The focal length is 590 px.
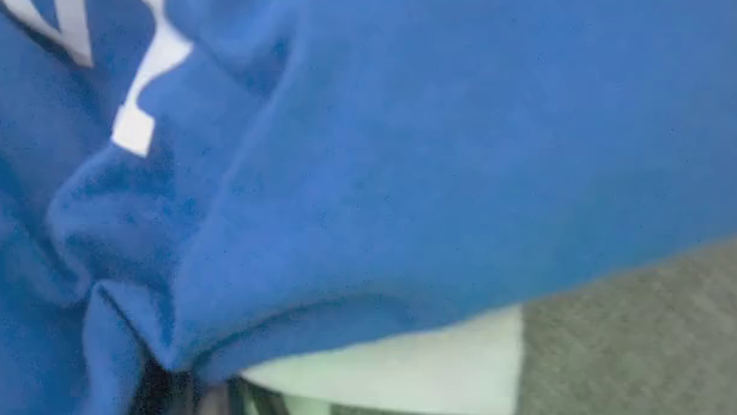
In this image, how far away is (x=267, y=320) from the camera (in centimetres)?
7.8

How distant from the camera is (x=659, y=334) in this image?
0.299 ft

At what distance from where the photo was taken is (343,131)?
73 millimetres

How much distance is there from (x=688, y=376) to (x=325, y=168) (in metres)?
0.058

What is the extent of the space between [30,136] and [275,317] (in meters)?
0.045

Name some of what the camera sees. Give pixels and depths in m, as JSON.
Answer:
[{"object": "garment", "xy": [285, 140], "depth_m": 0.073}]

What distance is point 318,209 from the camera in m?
0.073

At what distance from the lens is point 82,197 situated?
77 mm

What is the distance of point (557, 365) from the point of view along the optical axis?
89 millimetres

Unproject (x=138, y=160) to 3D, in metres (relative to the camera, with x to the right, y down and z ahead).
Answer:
(-0.031, -0.007, 0.078)

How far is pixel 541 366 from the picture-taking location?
0.089 m

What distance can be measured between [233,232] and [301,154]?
13mm

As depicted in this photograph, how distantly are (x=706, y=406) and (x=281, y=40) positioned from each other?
7.4 centimetres

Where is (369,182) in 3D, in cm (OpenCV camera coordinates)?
(0.0, -0.3, 7.3)

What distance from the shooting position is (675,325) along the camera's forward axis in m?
0.092
